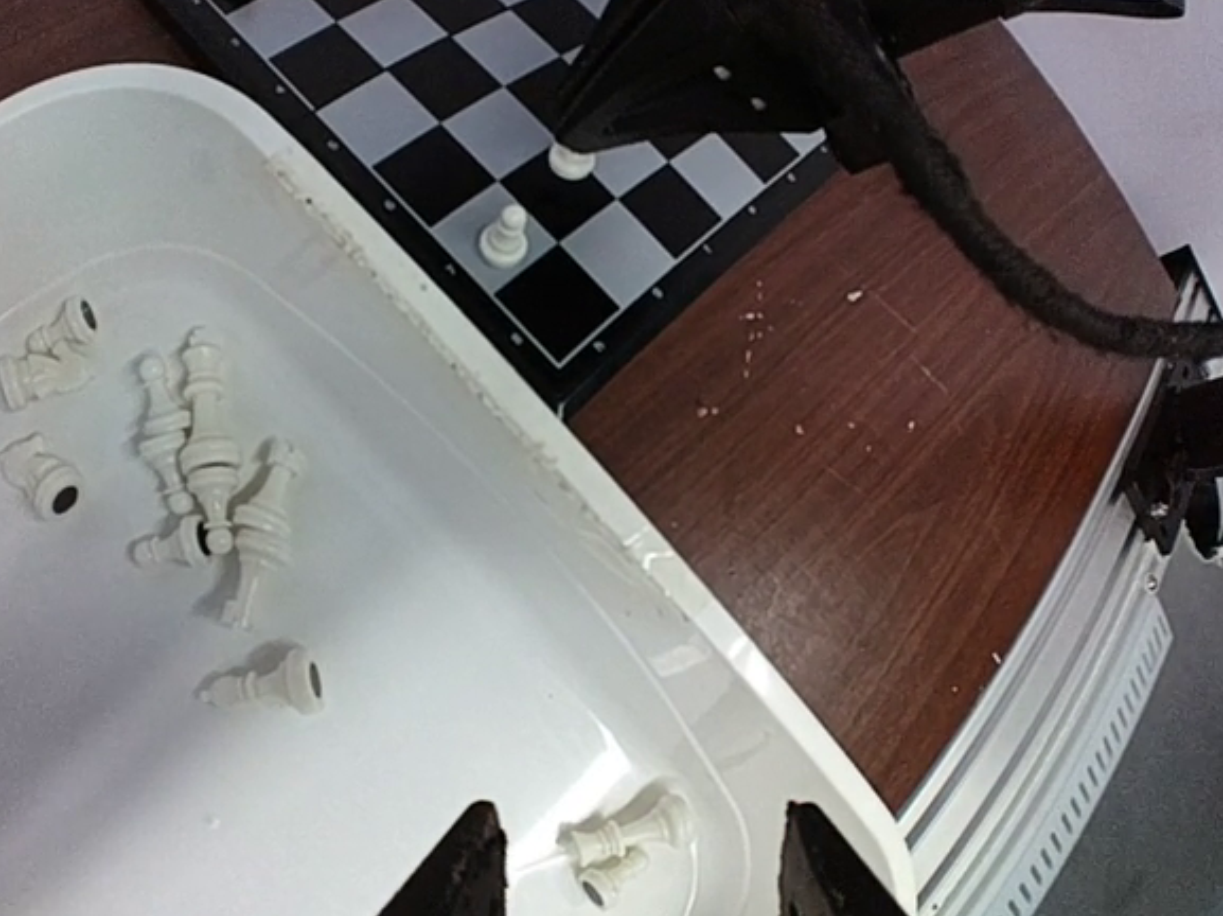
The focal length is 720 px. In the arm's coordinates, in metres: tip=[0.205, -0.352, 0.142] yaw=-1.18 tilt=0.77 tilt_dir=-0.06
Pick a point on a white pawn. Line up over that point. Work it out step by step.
White pawn: at (168, 420)
Where the gripper would land: (483, 734)
Error right in the picture ≈ -0.104 m
Error up in the picture ≈ 0.085 m
Picture right, in the arm's axes = (cos(yaw), sin(yaw)) = (cos(-1.18), sin(-1.18)) = (0.381, -0.925)
Picture up, in the arm's axes = (-sin(yaw), cos(yaw)) = (0.925, 0.381)
Move = error right × picture right + error up × picture up = -0.104 × (0.381, -0.925) + 0.085 × (0.925, 0.381) = (0.039, 0.129) m
New position = tip + move = (0.205, -0.352) + (0.039, 0.129) = (0.244, -0.223) m
Length of the move = √(0.039² + 0.129²) = 0.135 m
Lined up already (within 0.02 m)? 0.135 ≥ 0.02, so no
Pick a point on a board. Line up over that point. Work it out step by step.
Board: at (410, 56)
Where the gripper would land: (483, 734)
Error right in the picture ≈ -0.051 m
Error up in the picture ≈ 0.233 m
Picture right, in the arm's axes = (cos(yaw), sin(yaw)) = (cos(-1.18), sin(-1.18)) = (0.381, -0.925)
Picture up, in the arm's axes = (-sin(yaw), cos(yaw)) = (0.925, 0.381)
Move = error right × picture right + error up × picture up = -0.051 × (0.381, -0.925) + 0.233 × (0.925, 0.381) = (0.196, 0.136) m
New position = tip + move = (0.205, -0.352) + (0.196, 0.136) = (0.401, -0.216) m
Length of the move = √(0.196² + 0.136²) = 0.239 m
Lined up already (within 0.02 m)? 0.239 ≥ 0.02, so no
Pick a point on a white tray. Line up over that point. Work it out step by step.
White tray: at (513, 637)
Where the gripper would land: (483, 734)
Error right in the picture ≈ 0.009 m
Error up in the picture ≈ 0.031 m
Picture right, in the arm's axes = (cos(yaw), sin(yaw)) = (cos(-1.18), sin(-1.18)) = (0.381, -0.925)
Picture up, in the arm's axes = (-sin(yaw), cos(yaw)) = (0.925, 0.381)
Move = error right × picture right + error up × picture up = 0.009 × (0.381, -0.925) + 0.031 × (0.925, 0.381) = (0.032, 0.003) m
New position = tip + move = (0.205, -0.352) + (0.032, 0.003) = (0.237, -0.349) m
Length of the move = √(0.032² + 0.003²) = 0.032 m
Lined up already (within 0.02 m)? 0.032 ≥ 0.02, so no
